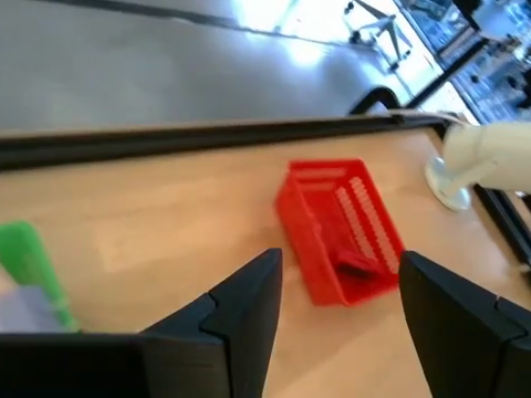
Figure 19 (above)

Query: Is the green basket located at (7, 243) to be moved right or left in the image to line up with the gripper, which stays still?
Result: Right.
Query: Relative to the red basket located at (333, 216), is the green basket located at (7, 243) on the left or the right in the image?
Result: Left.
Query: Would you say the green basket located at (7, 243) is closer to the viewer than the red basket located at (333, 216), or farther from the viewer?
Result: Closer.
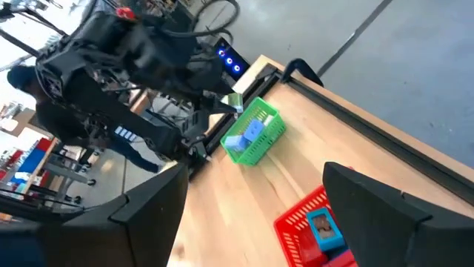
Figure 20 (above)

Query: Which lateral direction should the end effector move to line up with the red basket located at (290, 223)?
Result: Right.
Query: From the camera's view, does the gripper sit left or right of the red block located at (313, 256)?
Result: Left.
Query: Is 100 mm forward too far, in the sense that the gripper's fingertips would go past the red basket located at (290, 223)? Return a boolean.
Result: False
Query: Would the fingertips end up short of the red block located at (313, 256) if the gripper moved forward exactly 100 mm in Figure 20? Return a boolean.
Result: True
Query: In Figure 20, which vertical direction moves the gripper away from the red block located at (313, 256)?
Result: Up.
